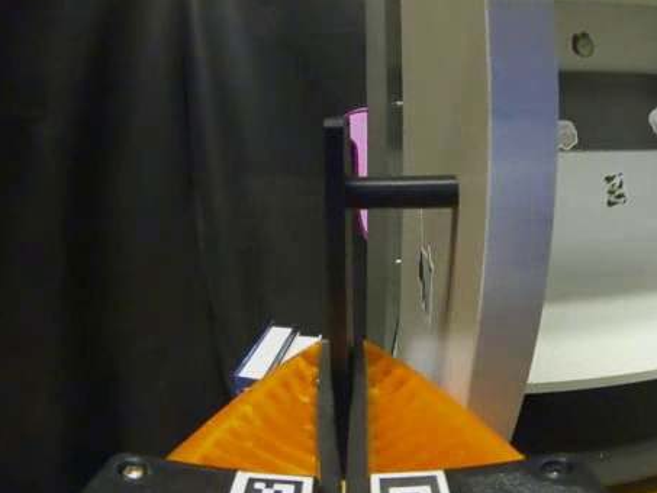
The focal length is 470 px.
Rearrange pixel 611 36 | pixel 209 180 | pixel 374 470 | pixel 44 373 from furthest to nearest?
pixel 209 180, pixel 44 373, pixel 611 36, pixel 374 470

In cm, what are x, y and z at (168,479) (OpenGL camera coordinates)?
(-2.6, -4.7, -6.7)

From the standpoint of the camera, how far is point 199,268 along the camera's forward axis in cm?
27.5

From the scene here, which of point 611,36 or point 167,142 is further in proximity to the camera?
point 167,142

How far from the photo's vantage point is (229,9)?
0.226 meters

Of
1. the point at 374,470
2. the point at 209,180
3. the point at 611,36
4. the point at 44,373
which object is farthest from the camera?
the point at 209,180

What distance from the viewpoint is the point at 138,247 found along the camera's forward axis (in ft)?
0.770

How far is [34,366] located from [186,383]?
105 mm

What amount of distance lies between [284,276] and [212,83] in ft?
0.439

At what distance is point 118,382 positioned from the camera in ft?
0.775

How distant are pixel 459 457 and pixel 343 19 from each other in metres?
0.228

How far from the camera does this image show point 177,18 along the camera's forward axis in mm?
224

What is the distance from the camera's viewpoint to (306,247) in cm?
26.4

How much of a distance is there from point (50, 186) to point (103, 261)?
5.3cm

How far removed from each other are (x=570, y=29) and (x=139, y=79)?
8.34 inches

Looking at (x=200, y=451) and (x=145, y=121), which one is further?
(x=145, y=121)

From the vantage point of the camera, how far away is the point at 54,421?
199 millimetres

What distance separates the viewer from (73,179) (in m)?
0.197

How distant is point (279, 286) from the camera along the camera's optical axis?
0.910 ft

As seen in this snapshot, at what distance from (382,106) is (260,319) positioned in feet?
0.659

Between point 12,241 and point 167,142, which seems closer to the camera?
point 12,241

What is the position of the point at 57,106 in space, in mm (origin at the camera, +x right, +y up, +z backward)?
(-128, 66, -180)

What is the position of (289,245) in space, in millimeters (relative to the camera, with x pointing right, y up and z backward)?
(-22, 0, -266)
